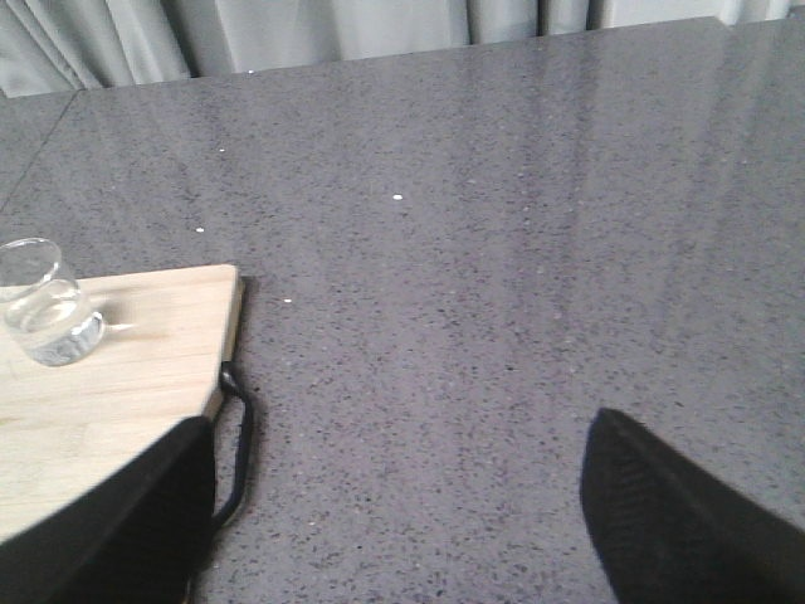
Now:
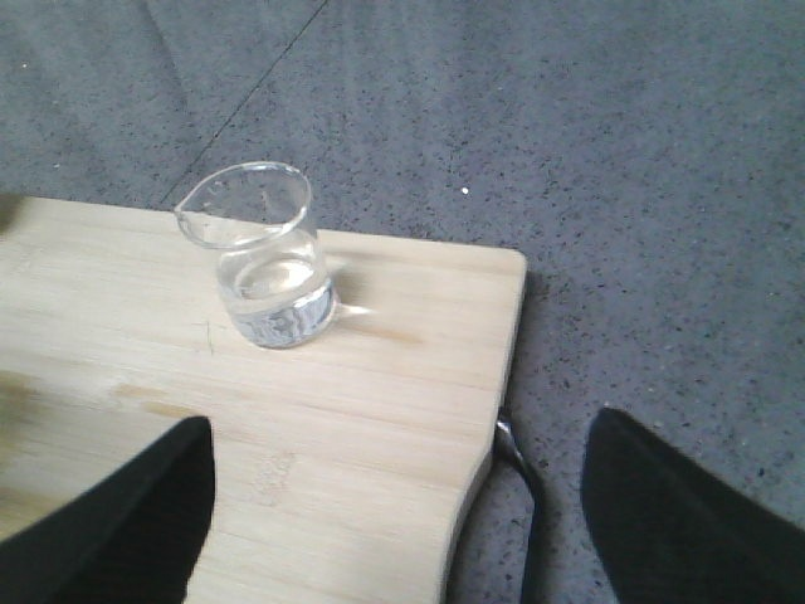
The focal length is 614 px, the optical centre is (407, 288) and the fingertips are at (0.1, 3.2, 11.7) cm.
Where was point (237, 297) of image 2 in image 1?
[24, 333]
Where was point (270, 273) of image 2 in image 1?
[47, 314]
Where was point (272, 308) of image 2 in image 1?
[55, 339]
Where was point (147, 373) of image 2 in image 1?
out of view
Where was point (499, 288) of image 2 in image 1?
[219, 290]
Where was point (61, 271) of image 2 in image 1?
out of view
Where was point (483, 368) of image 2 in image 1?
[209, 341]
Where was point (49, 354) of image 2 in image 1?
out of view
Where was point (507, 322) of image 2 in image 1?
[224, 310]
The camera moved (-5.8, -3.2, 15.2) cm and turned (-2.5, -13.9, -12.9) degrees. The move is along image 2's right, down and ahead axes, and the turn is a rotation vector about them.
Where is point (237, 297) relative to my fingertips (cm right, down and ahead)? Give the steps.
Same point in image 1: (24, 333)
Lens distortion: small
Corrected for the turn = (24, 333) rotated by (2.5, 13.9, 12.9) degrees = (208, 241)
Shift in y = 241 − 297 = -56 px
Pixels from centre = 241 − 288 = -47 px
Depth = (focal length × move down − pixels from centre × move ahead) ÷ shift = (614 × (-3.2) − (-47) × 15.2) ÷ (-56) = (-1964.8 − (-714.4)) ÷ (-56) = -1250.4 ÷ (-56) = 22.3 cm
Right of the camera = (x − centre x) × depth ÷ focal length = (237 − 407) × 22.3 ÷ 614 = -6.2 cm
Down from the camera = (y − centre y) × depth ÷ focal length = (297 − 288) × 22.3 ÷ 614 = 0.3 cm
From the fingertips = (right, down, depth) − fingertips = (-6.2, 0.3, 22.3) − (0.1, 3.2, 11.7) = (-6.3, -2.9, 10.6) cm
Between the fingers? no
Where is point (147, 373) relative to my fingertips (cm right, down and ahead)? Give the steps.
Same point in image 1: out of view, so can't triangulate
Depth by eye ≈ 25.3 cm
Right of the camera ≈ -10.6 cm
Down from the camera ≈ 3.4 cm
From the fingertips = (right, down, depth) − fingertips = (-10.6, 3.4, 25.3) − (0.1, 3.2, 11.7) = (-10.7, 0.2, 13.6) cm
Between the fingers? no
